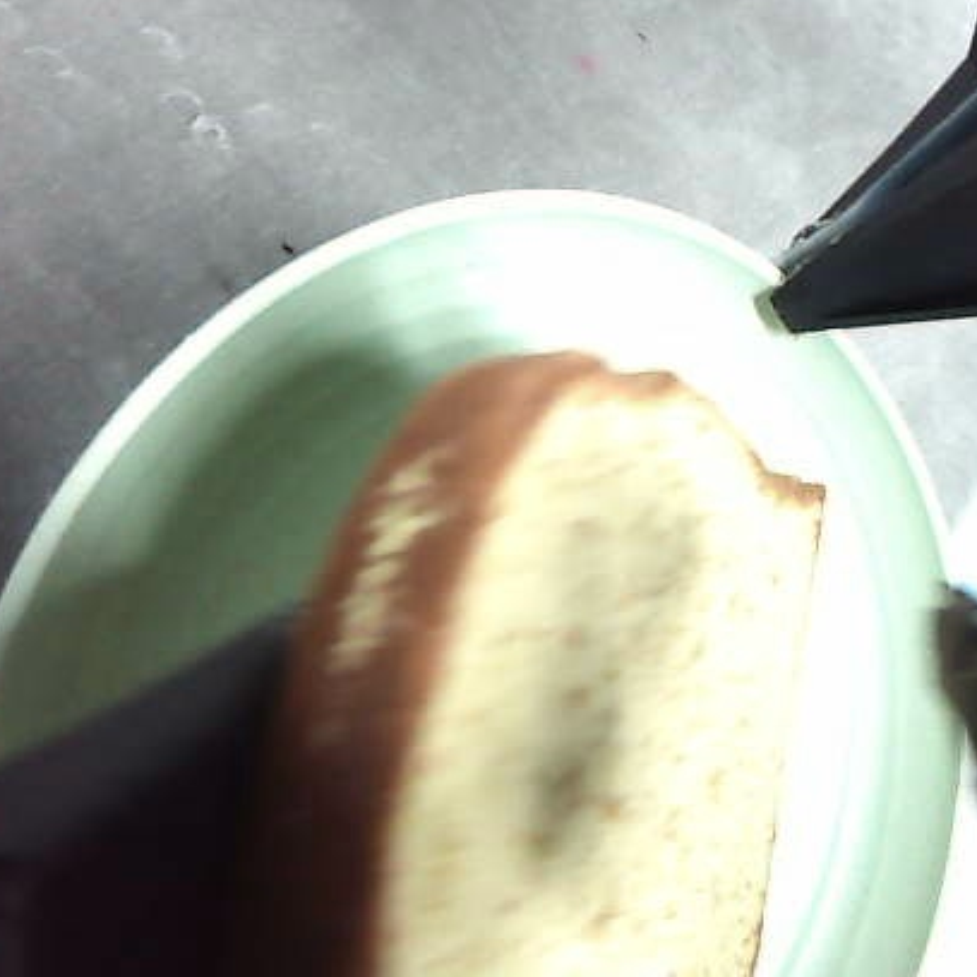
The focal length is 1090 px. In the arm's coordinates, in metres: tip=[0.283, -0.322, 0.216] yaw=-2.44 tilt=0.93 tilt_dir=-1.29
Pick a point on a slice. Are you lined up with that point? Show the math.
Slice: at (572, 738)
Going straight down, the gripper lands at: (636, 622)
Gap right in the image ≈ -0.017 m
Gap up in the image ≈ -0.017 m
Image right, in the arm's axes = (cos(yaw), sin(yaw)) = (cos(-2.44), sin(-2.44)) = (-0.764, -0.645)
Image up, in the arm's axes = (-sin(yaw), cos(yaw)) = (0.645, -0.764)
Move = gap right × image right + gap up × image up = -0.017 × (-0.764, -0.645) + (-0.017) × (0.645, -0.764) = (0.002, 0.024) m
New position = tip + move = (0.283, -0.322) + (0.002, 0.024) = (0.285, -0.298) m
Length of the move = √(0.002² + 0.024²) = 0.024 m
Lined up (within 0.02 m)? 0.024 ≥ 0.02, so no
